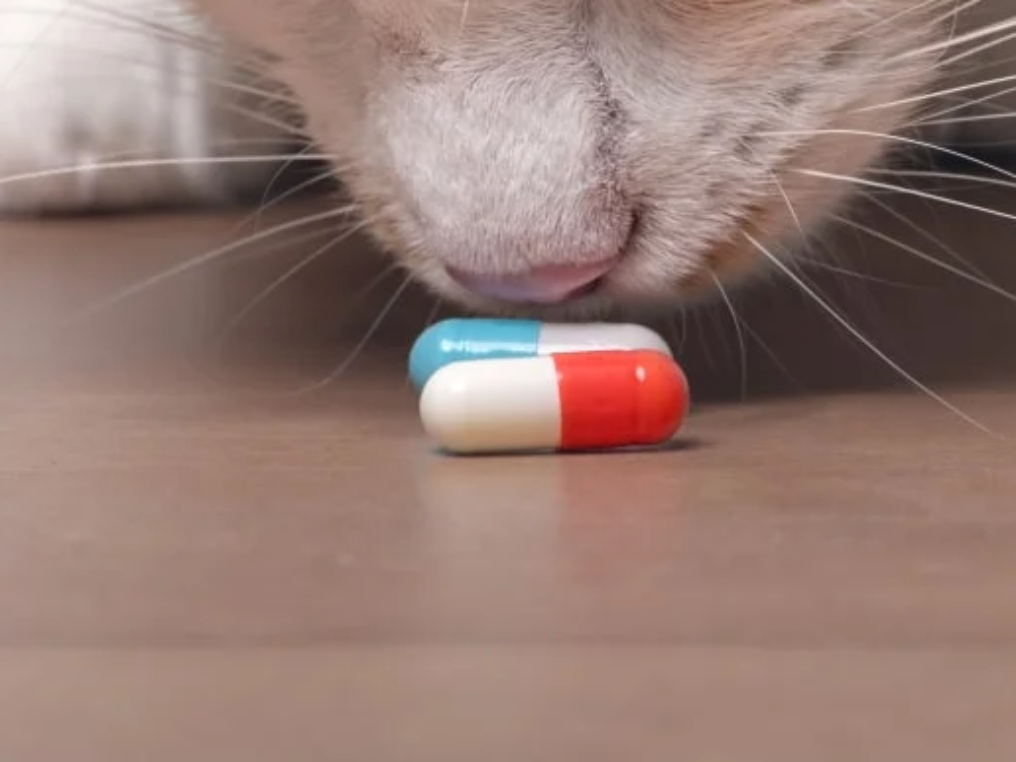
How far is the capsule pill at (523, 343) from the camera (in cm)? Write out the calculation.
Endpoints: (407, 373), (659, 335)
Actual span ≈ 2.0 cm
Span in the image = √((659 − 407)² + (373 − 335)²) = 255 px
Focal length ≈ 4400 px
Depth = focal length × actual span / span in the image = 4400 × 2.0 / 255 = 34.5 cm
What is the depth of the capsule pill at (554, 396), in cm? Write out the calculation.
Endpoints: (419, 411), (688, 394)
Actual span ≈ 2.0 cm
Span in the image = √((688 − 419)² + (411 − 394)²) = 270 px
Depth = focal length × actual span / span in the image = 4400 × 2.0 / 270 = 32.6 cm
